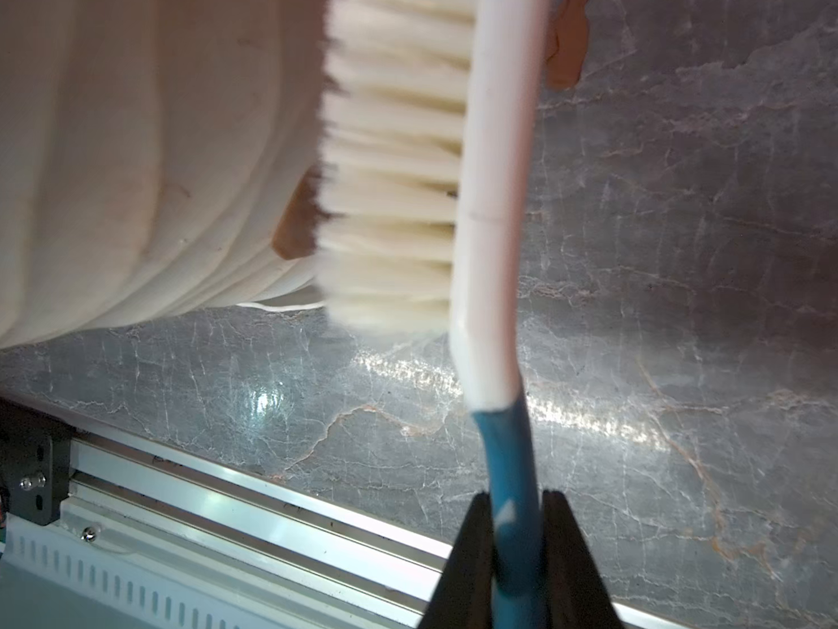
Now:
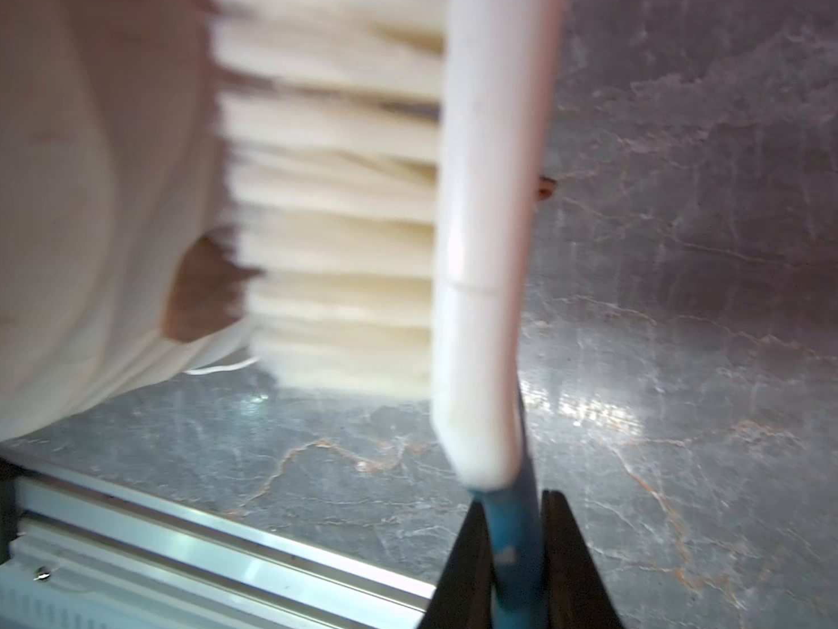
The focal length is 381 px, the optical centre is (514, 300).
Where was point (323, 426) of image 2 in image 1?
[370, 391]
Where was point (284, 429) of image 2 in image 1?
[333, 394]
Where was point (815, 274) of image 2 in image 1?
out of view
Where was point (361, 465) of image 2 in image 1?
[405, 430]
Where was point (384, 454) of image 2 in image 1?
[428, 419]
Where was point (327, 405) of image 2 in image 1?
[375, 370]
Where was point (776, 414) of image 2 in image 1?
[812, 383]
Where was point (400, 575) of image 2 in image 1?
[437, 541]
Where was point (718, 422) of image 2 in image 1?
[755, 390]
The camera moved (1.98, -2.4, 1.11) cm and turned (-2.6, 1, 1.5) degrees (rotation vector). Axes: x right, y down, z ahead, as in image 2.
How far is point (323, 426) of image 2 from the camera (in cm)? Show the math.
Same point in image 1: (370, 391)
Lens distortion: small
With the camera's turn undone = (370, 391) rotated by (2.6, -1, -1.5) degrees = (366, 377)
Parallax in y = 377 - 426 = -49 px
Pixels from centre = 377 - 300 = 77 px
Depth = (focal length * move down - pixels from centre * move ahead) / parallax = (381 * (-2.4) - 77 * 1.11) / (-49) = (-914.4 - 85.47) / (-49) = -999.87 / (-49) = 20.4 cm
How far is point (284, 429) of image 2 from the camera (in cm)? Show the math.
Same point in image 1: (333, 394)
Lens distortion: small, but non-square pixels can throw off triangulation
Depth ≈ 21.6 cm
